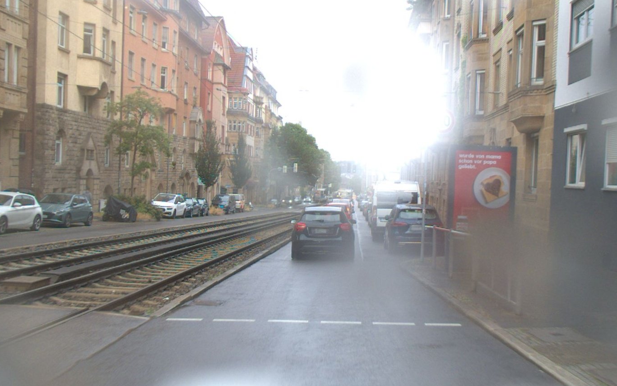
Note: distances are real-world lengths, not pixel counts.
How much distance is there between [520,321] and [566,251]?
11.9m

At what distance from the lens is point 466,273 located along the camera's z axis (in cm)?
1453

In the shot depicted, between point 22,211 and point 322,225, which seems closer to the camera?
point 322,225

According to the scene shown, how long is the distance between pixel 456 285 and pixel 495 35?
21.3 meters

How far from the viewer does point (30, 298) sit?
11.1 metres

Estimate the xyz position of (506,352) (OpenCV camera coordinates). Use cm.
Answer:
(199, 153, 729)

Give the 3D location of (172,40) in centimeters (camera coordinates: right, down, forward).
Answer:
(-1182, -1266, 6375)

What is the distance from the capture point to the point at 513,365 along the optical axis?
671 cm

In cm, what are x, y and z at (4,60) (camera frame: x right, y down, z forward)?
(-1399, -582, 3383)

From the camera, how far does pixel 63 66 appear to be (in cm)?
4275

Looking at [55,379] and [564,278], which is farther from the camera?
[564,278]

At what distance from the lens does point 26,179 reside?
134 ft

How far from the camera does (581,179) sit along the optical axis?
746 inches

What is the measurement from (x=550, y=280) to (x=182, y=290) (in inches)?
264

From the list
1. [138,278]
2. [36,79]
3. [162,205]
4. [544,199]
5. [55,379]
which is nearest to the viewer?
[55,379]

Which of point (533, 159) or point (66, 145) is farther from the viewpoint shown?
point (66, 145)

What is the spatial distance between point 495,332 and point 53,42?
125 feet

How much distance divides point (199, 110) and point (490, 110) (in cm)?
4945

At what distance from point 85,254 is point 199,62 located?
63.5 metres

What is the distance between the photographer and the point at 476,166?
1518 cm

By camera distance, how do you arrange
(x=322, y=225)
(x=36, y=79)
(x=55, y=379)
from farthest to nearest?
(x=36, y=79) > (x=322, y=225) > (x=55, y=379)

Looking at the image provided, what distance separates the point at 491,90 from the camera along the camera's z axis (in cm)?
3161

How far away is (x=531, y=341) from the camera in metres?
7.51
